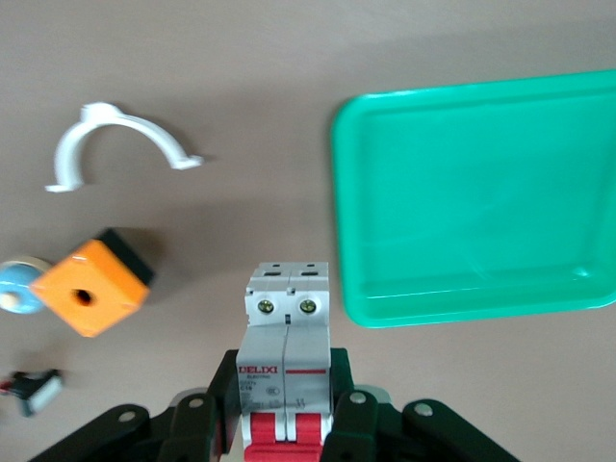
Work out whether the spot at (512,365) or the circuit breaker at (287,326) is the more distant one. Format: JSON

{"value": "spot at (512,365)"}

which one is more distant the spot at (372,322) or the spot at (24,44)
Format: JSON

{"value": "spot at (372,322)"}

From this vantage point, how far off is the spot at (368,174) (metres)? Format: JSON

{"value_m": 0.387}

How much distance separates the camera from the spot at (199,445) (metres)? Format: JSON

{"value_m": 0.089}

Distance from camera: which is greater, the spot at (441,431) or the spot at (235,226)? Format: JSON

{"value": "spot at (235,226)"}

